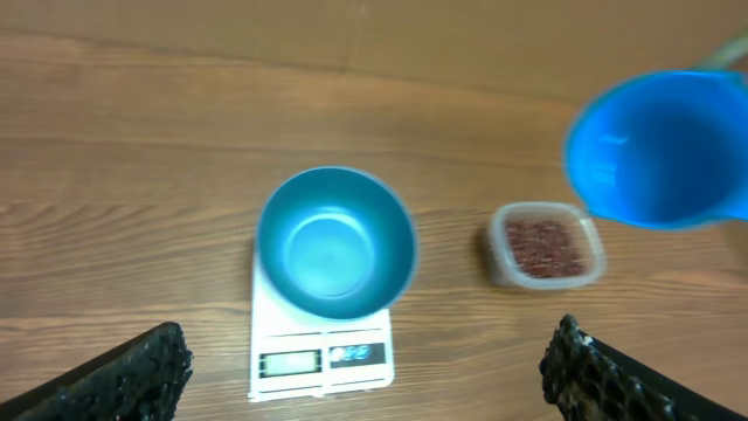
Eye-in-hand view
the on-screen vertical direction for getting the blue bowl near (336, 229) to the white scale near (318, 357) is down
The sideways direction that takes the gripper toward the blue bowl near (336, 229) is left.
